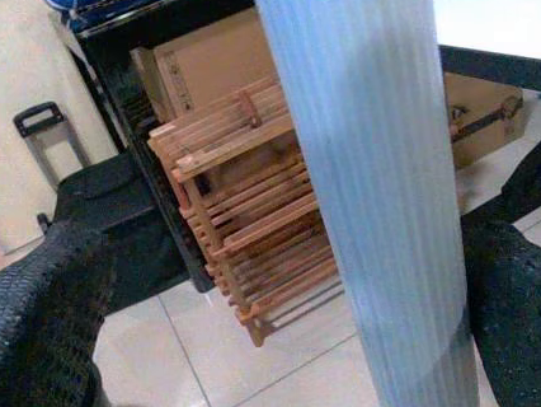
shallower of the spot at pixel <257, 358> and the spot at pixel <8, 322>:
The spot at pixel <8, 322>
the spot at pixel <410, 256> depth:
79 millimetres
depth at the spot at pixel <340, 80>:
71 millimetres
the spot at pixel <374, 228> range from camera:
77 millimetres
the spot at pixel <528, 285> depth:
76 millimetres
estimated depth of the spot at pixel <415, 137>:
75 millimetres
